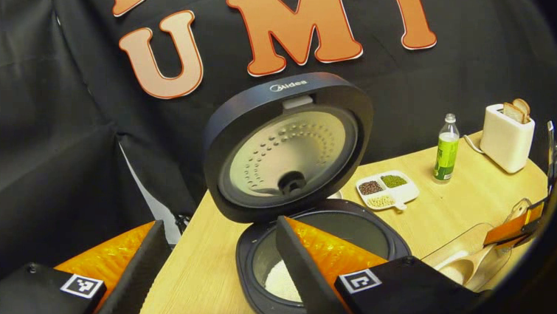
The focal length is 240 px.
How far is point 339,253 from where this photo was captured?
0.112 m

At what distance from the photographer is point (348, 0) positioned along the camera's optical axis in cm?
53.4

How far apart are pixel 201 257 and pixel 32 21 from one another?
1127 millimetres

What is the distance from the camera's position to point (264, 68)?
64.6 centimetres

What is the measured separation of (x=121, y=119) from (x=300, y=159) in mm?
839

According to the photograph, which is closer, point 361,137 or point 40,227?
point 361,137

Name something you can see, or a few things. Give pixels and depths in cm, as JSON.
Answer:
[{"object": "rice cooker", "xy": [260, 294], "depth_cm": 26.1}]

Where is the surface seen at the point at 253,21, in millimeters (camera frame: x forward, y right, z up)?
(571, -49, 434)

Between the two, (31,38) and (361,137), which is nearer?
(361,137)

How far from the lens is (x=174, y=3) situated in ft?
1.795

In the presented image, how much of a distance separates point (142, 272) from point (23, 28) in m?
1.011

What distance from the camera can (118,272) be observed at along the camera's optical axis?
75mm

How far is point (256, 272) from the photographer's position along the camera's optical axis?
12.17 inches

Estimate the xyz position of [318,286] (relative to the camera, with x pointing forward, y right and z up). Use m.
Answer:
(0.087, 0.021, -0.062)

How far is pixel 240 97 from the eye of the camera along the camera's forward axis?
234 millimetres

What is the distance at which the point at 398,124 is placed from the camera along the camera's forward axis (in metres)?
0.716

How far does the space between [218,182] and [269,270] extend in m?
0.219

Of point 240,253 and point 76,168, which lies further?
point 76,168
